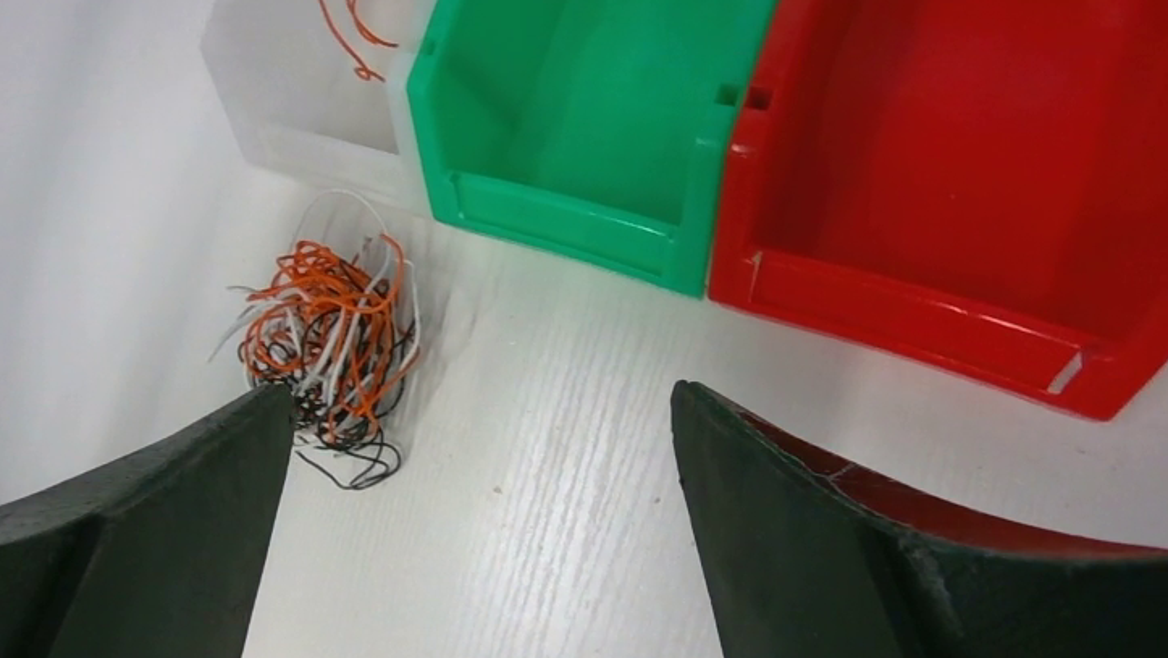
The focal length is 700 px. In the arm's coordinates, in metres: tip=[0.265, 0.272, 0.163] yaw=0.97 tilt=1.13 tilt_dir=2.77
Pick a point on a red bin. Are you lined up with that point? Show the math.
Red bin: pixel (966, 136)
Spot straight below the gripper: (643, 420)
Offset right in the picture ≈ 0.121 m
Offset up in the picture ≈ 0.098 m
Picture right, in the arm's axes = (cos(yaw), sin(yaw)) = (cos(0.97), sin(0.97)) = (0.565, 0.825)
Picture up, in the arm's axes = (-sin(yaw), cos(yaw)) = (-0.825, 0.565)
Move = offset right × picture right + offset up × picture up = 0.121 × (0.565, 0.825) + 0.098 × (-0.825, 0.565) = (-0.012, 0.155) m
Target = tip + move = (0.265, 0.272) + (-0.012, 0.155) = (0.253, 0.427) m
Distance to move = √((-0.012)² + 0.155²) = 0.155 m
Lined up (within 0.02 m)? 0.155 ≥ 0.02, so no
